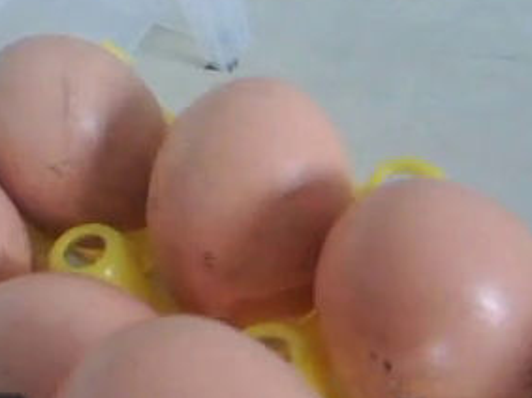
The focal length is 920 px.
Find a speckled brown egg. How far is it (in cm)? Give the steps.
Pixel: (66, 121)
Edges: (43, 229), (87, 43)
Size in the image = √((87 − 43)² + (229 − 43)²) = 191 px
True size ≈ 4.3 cm
Distance from the camera = focal length × true size / size in the image = 920 × 4.3 / 191 = 20.7 cm
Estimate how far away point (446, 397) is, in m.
0.15
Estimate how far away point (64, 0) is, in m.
0.25
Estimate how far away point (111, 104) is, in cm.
20.2
